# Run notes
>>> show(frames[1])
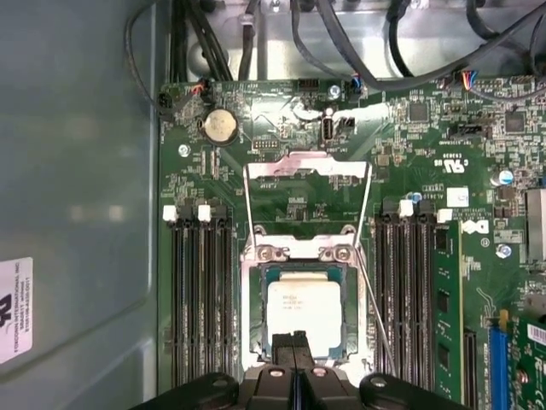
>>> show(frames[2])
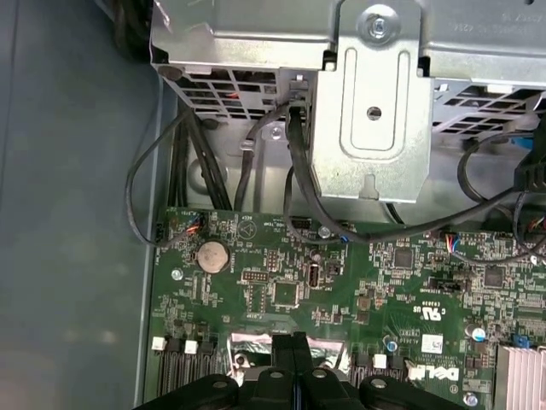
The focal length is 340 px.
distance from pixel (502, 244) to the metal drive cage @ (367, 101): 148 millimeters
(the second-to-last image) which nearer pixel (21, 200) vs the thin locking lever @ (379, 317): pixel (21, 200)
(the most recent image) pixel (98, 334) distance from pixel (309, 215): 140 millimeters
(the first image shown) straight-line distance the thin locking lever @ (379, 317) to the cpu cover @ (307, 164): 101 millimeters
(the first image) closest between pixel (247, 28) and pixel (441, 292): pixel (441, 292)
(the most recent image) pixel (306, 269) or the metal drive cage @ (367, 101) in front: the metal drive cage @ (367, 101)
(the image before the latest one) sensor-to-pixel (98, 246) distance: 150 millimeters
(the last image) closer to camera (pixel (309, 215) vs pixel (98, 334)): pixel (98, 334)
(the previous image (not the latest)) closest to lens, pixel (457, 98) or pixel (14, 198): pixel (14, 198)
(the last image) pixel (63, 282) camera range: 141 millimeters
